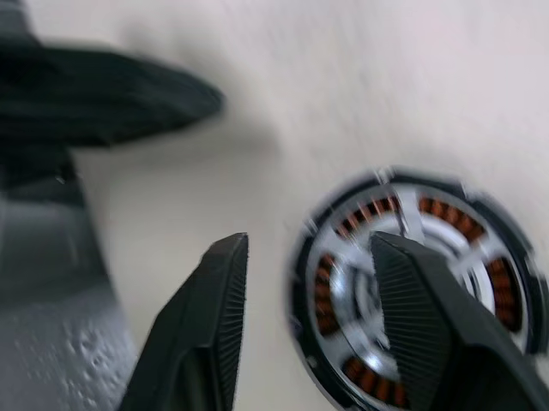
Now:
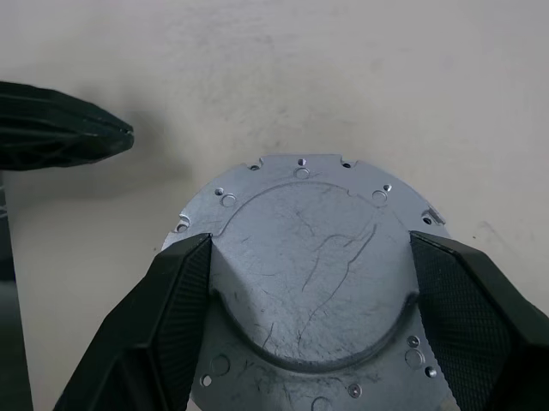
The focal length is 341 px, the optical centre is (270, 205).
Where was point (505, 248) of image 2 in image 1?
out of view
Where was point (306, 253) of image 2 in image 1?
hidden
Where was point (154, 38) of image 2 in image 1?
out of view
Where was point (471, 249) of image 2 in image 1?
on the gripper
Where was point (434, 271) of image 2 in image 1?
on the gripper
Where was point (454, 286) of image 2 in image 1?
on the gripper
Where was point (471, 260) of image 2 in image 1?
on the gripper
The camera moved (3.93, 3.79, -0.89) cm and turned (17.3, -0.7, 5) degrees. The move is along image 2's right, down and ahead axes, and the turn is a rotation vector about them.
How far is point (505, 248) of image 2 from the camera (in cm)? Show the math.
In image 1: out of view, so can't triangulate
Depth ≈ 13.9 cm
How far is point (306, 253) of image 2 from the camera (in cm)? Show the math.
In image 1: hidden, so can't triangulate
Depth ≈ 9.5 cm
